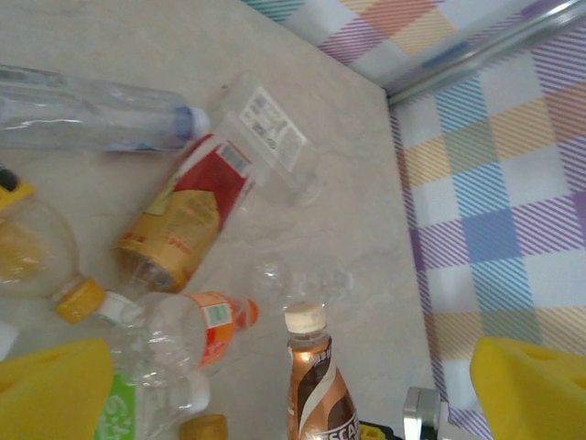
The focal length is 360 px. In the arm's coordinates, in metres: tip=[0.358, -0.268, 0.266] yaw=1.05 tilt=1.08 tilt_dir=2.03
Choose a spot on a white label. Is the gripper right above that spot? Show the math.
White label: at (270, 137)
Going straight down, the gripper lands at: (41, 359)
Offset right in the image ≈ 0.158 m
Offset up in the image ≈ 0.228 m
Image right, in the arm's axes = (cos(yaw), sin(yaw)) = (cos(1.05), sin(1.05)) = (0.498, 0.867)
Image up, in the arm's axes = (-sin(yaw), cos(yaw)) = (-0.867, 0.498)
Move = offset right * image right + offset up * image up = 0.158 * (0.498, 0.867) + 0.228 * (-0.867, 0.498) = (-0.119, 0.251) m
New position = tip + move = (0.358, -0.268) + (-0.119, 0.251) = (0.239, -0.017) m
Distance to move = sqrt((-0.119)^2 + 0.251^2) = 0.278 m
Lined up (within 0.02 m)? 0.278 >= 0.02, so no
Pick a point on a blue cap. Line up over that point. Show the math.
Blue cap: at (199, 123)
Going straight down, the gripper lands at: (41, 359)
Offset right in the image ≈ 0.075 m
Offset up in the image ≈ 0.210 m
Image right, in the arm's axes = (cos(yaw), sin(yaw)) = (cos(1.05), sin(1.05)) = (0.498, 0.867)
Image up, in the arm's axes = (-sin(yaw), cos(yaw)) = (-0.867, 0.498)
Move = offset right * image right + offset up * image up = 0.075 * (0.498, 0.867) + 0.210 * (-0.867, 0.498) = (-0.145, 0.170) m
New position = tip + move = (0.358, -0.268) + (-0.145, 0.170) = (0.213, -0.098) m
Distance to move = sqrt((-0.145)^2 + 0.170^2) = 0.223 m
Already lined up (within 0.02 m)? 0.223 >= 0.02, so no
